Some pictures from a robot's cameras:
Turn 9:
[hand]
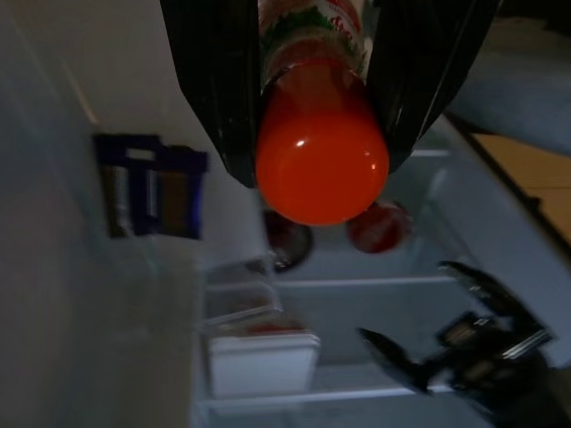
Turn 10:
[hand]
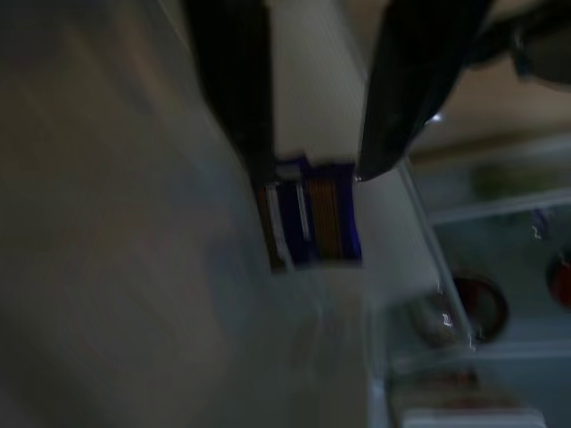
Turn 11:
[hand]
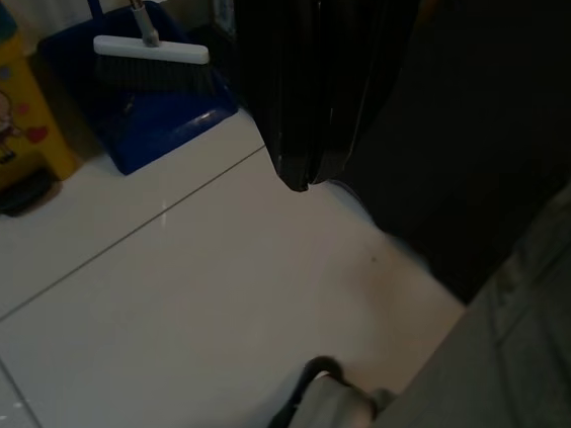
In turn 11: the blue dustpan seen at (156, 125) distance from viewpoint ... 32.9 inches
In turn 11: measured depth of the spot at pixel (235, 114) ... 34.4 inches
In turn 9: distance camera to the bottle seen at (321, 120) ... 2.9 inches
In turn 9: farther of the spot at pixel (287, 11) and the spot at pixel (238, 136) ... the spot at pixel (287, 11)
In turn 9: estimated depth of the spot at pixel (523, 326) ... 11.5 inches
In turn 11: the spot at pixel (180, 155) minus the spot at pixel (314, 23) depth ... 29.8 inches
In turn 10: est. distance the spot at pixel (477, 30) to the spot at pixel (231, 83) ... 1.8 inches
